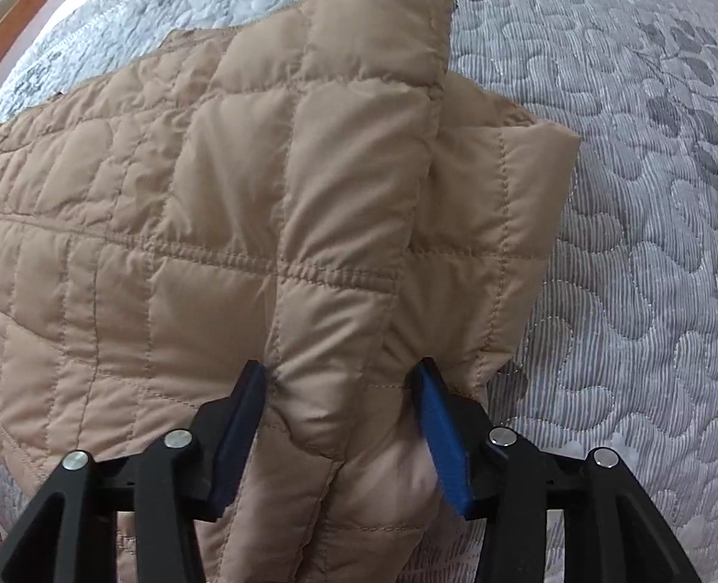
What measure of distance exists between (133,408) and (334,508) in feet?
0.270

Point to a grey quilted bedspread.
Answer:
[667,201]

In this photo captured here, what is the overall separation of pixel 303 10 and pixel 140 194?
0.098 m

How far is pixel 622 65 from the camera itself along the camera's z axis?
0.130m

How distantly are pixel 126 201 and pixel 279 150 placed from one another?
0.068 metres

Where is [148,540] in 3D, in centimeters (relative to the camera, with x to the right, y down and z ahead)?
(-3.5, 4.3, 4.4)

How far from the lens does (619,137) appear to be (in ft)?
0.408

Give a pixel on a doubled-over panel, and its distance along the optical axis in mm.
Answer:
(363, 119), 99 mm

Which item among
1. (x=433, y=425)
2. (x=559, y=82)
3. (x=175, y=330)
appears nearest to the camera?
(x=433, y=425)

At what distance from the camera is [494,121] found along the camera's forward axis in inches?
4.41

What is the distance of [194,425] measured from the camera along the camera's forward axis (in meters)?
0.081

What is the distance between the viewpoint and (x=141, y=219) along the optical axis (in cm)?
11.9

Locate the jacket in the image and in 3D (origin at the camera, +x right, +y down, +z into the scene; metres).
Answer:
(173,225), at (-0.066, -0.023, 0.117)

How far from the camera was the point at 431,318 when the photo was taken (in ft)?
0.366

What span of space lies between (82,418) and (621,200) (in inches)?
9.48

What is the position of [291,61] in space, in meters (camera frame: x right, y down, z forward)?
(-0.023, -0.082, 0.110)

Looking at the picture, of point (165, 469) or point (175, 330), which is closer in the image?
point (165, 469)

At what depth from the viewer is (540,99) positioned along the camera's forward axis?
0.137 m

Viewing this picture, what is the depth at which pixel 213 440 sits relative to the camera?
0.077m

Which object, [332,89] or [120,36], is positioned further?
[120,36]
